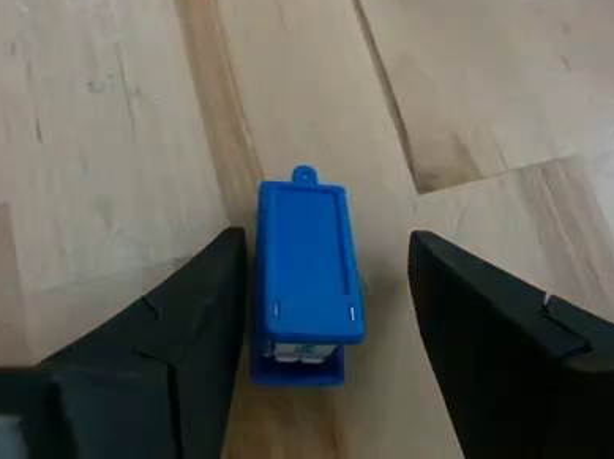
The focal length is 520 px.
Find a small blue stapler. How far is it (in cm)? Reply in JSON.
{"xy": [302, 278], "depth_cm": 9.1}
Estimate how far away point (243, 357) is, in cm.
10.3
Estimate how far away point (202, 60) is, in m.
0.116
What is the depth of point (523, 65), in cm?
12.7
